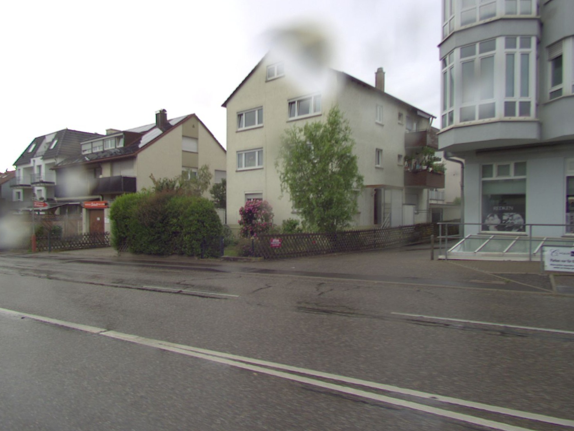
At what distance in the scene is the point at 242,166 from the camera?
91.2 feet

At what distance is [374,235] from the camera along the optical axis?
2091 centimetres

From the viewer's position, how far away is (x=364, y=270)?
38.0ft

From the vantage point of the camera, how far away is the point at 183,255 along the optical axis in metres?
16.1

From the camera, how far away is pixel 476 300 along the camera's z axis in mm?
15279

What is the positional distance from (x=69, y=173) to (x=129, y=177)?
14.3 meters

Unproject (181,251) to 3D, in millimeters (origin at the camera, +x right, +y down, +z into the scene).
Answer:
(-4282, 1397, 16007)

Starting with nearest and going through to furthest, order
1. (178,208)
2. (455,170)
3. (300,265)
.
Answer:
1. (300,265)
2. (178,208)
3. (455,170)

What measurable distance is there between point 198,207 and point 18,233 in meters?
16.8

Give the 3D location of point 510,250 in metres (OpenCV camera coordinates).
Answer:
(6.62, 1.03, 12.96)

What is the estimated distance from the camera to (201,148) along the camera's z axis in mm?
36477

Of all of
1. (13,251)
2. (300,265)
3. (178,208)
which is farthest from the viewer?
(13,251)

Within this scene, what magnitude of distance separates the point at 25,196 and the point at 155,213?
41646mm

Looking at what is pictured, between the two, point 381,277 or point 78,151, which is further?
point 78,151

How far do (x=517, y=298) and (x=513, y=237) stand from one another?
9.69ft

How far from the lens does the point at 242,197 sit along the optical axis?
27.7m

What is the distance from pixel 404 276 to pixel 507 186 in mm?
7035

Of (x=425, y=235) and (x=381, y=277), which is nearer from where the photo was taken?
(x=381, y=277)

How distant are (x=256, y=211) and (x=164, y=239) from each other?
8.60 meters

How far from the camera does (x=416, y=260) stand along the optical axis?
43.8 ft

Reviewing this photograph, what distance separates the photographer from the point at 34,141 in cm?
4877

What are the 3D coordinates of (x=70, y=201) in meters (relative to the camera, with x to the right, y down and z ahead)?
(-20.88, -1.31, 37.23)

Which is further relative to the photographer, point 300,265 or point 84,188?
point 84,188
